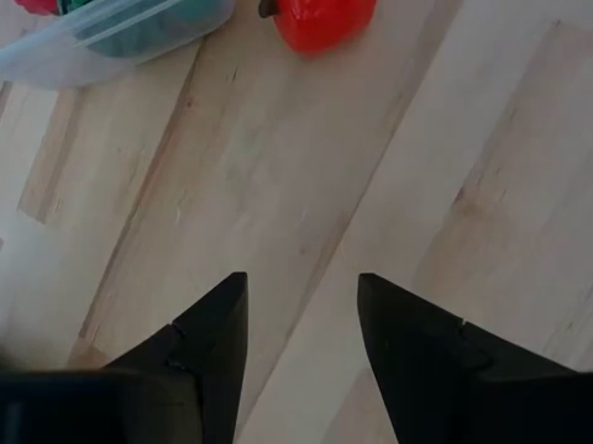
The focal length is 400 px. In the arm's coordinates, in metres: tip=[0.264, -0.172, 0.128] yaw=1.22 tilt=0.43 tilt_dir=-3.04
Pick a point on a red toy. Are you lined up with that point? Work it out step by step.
Red toy: at (319, 24)
Where the gripper would land: (331, 264)
Offset right in the picture ≈ -0.002 m
Offset up in the picture ≈ 0.129 m
Picture right, in the arm's axes = (cos(yaw), sin(yaw)) = (cos(1.22), sin(1.22)) = (0.344, 0.939)
Picture up, in the arm's axes = (-sin(yaw), cos(yaw)) = (-0.939, 0.344)
Move = offset right × picture right + offset up × picture up = -0.002 × (0.344, 0.939) + 0.129 × (-0.939, 0.344) = (-0.122, 0.042) m
Target = tip + move = (0.264, -0.172) + (-0.122, 0.042) = (0.142, -0.130) m
Distance to move = √((-0.122)² + 0.042²) = 0.129 m
Lined up (within 0.02 m)? 0.129 ≥ 0.02, so no
